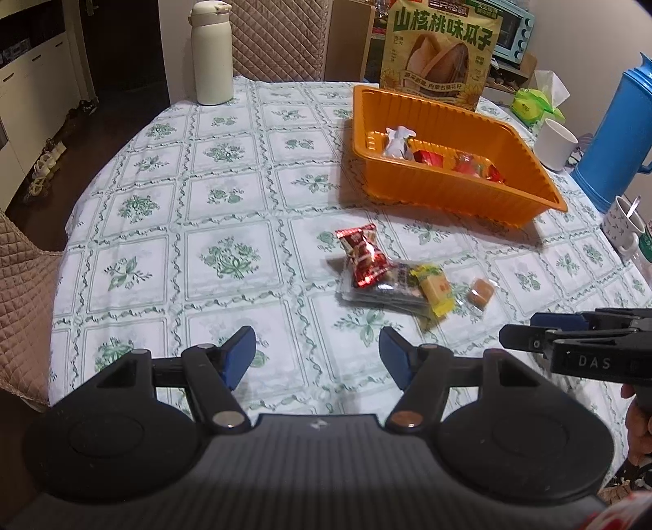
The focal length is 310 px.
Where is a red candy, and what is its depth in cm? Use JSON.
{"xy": [358, 241], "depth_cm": 24.3}
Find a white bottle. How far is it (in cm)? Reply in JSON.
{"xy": [209, 15], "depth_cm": 33.1}
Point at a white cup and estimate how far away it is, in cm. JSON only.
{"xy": [555, 144], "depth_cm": 42.4}
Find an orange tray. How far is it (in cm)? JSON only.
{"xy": [374, 102], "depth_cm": 40.5}
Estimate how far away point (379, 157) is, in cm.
26.7
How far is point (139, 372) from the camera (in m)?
0.07
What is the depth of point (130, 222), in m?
0.28
